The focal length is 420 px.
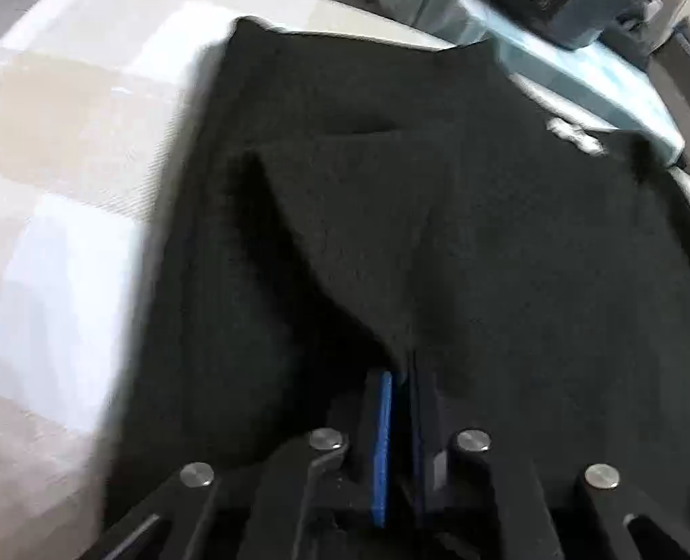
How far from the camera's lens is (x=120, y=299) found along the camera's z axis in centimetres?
13.4

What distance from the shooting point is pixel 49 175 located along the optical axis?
140mm

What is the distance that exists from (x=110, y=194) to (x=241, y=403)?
99mm

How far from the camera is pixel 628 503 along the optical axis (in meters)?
0.052

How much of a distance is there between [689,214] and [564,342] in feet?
0.680

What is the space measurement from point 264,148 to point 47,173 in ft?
0.324

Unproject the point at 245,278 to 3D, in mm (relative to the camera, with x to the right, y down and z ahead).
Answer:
(-34, 0, 138)

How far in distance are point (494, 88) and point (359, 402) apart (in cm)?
22.4

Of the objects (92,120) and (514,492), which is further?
(92,120)

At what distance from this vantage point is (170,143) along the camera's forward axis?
165 mm

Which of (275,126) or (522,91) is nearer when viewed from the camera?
(275,126)

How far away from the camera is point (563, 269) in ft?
0.620

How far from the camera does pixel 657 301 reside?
0.683 ft

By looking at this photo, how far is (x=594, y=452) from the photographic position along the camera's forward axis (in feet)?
0.497

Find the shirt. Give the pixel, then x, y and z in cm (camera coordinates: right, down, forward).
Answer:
(547, 233), at (10.4, -2.4, 19.6)

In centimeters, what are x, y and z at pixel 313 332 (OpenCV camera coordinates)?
(-1.0, 1.7, 13.6)

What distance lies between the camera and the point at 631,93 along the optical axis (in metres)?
0.637

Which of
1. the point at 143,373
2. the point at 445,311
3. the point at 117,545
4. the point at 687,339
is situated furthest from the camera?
the point at 687,339
